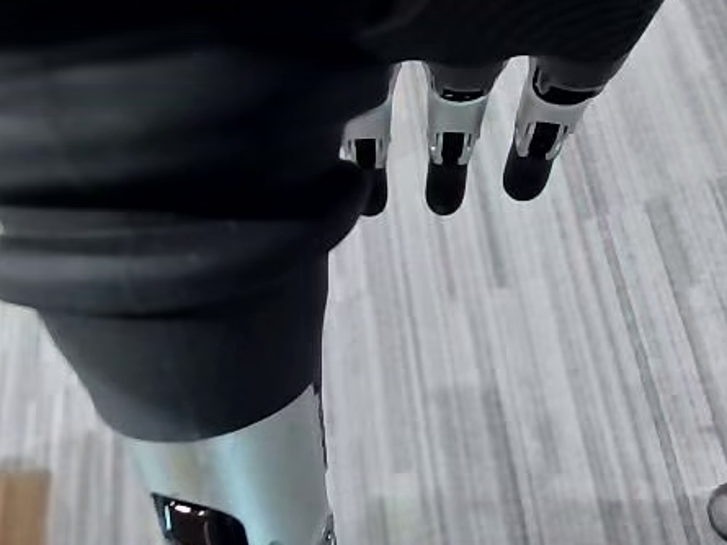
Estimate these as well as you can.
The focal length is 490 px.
Q: Report the point-to-point distance between the surface at 691,4 and the surface at 350,139. [millimeters] A rough figure will do.
A: They're about 789 mm apart.
Q: Depth estimate for the surface at 669,529, please. [millimeters] A rough figure will do.
A: I'd say 498 mm.
Q: Is the surface at 430,252 in front of the surface at 151,69, as seen from the camera?
A: no
Q: What's the depth to the surface at 721,185? [millimeters] A rough figure will do.
A: Roughly 593 mm.
Q: The surface at 28,441 is how far from the surface at 721,185? [millimeters] A rough figure will do.
A: Estimated: 1495 mm.
Q: What's the depth to the surface at 28,441? [millimeters] A rough figure will do.
A: Somewhere near 1212 mm.
